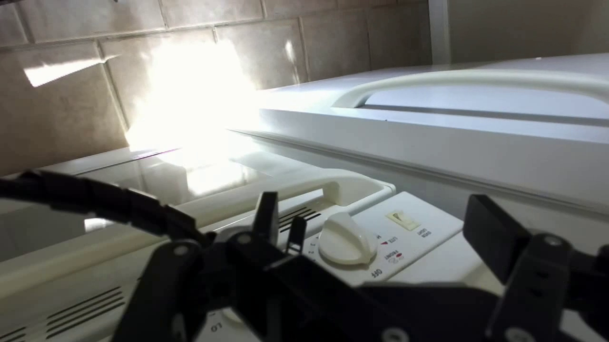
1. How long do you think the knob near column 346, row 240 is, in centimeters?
5.1cm
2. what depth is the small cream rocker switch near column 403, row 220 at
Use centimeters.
34.0cm
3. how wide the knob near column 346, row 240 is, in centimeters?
3.6cm
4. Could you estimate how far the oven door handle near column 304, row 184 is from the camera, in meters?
0.345m
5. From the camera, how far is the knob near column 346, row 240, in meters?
0.288m
